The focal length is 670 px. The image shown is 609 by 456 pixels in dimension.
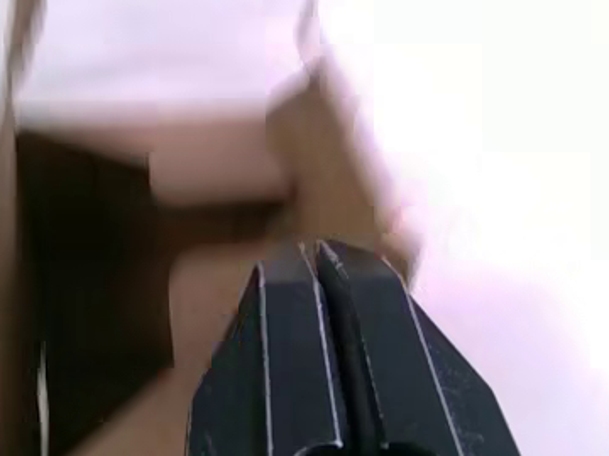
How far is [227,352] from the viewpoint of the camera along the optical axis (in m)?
0.068

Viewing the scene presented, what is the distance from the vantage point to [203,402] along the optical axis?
0.207ft

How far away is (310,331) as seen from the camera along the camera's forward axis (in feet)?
0.225

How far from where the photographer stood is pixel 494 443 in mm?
61

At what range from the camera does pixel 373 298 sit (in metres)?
0.073

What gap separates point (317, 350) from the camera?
0.067 meters

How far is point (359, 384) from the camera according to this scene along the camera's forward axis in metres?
0.065

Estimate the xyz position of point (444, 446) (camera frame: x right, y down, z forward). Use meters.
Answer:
(0.012, 0.020, 0.060)

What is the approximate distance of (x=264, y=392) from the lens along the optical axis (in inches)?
2.44

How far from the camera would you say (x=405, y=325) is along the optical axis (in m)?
0.070
